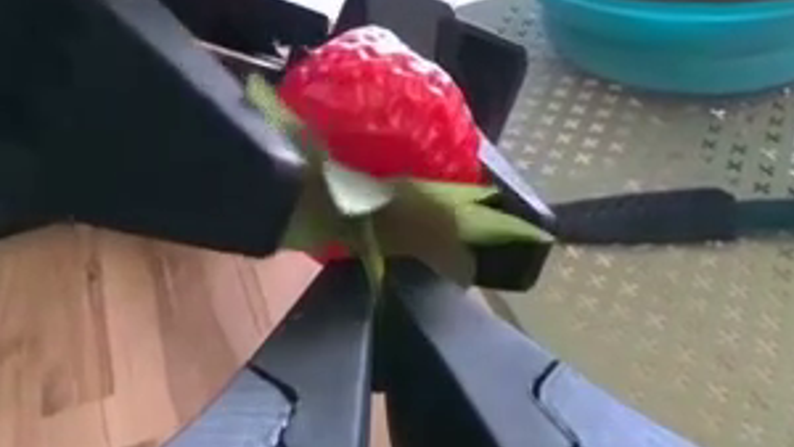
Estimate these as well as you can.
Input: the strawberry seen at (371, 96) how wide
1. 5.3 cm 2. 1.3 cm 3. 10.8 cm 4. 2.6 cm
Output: 4.
